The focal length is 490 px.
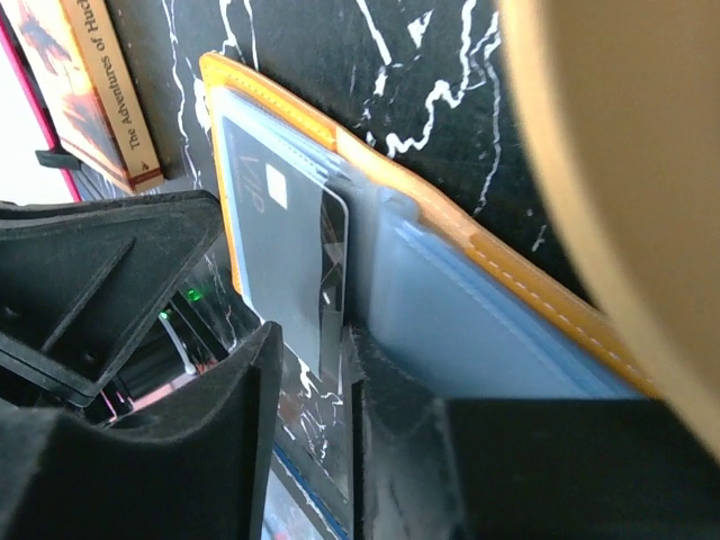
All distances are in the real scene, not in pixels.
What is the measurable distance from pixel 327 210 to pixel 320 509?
0.264 m

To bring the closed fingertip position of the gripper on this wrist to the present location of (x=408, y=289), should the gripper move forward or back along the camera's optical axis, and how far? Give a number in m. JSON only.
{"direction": "back", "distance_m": 0.039}

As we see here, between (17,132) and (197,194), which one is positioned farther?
(17,132)

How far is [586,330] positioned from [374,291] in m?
0.051

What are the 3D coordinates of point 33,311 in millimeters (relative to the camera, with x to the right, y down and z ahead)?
(-114, 14, 162)

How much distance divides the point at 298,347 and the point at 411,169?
90 mm

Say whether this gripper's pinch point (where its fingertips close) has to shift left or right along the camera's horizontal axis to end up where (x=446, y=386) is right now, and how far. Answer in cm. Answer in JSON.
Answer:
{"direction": "right", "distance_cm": 3.5}

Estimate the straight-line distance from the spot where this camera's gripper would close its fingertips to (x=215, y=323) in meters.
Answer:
0.184

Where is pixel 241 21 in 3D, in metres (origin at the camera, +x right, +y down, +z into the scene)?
(-0.032, -0.066, 0.129)

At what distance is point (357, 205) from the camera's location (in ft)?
0.368

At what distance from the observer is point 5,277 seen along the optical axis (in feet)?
0.513

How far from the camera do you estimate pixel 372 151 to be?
110 millimetres

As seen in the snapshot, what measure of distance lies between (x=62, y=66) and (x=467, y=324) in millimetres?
230

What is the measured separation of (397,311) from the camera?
0.116 m

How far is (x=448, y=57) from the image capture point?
0.085m

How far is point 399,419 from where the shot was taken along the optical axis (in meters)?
0.073

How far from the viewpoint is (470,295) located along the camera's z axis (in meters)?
0.095

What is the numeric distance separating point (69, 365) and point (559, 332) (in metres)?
0.159

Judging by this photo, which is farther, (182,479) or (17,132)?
(17,132)

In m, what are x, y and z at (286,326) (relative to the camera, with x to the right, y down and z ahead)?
(-0.027, 0.020, 0.175)

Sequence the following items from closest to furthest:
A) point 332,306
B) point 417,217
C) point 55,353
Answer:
point 417,217
point 332,306
point 55,353

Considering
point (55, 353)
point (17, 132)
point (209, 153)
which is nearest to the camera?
point (55, 353)

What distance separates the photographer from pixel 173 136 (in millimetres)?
209

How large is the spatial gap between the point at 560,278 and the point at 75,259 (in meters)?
0.155

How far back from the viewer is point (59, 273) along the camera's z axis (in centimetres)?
16.3

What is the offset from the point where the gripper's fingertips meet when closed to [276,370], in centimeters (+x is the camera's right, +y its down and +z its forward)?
(-1.0, 1.1, -0.2)
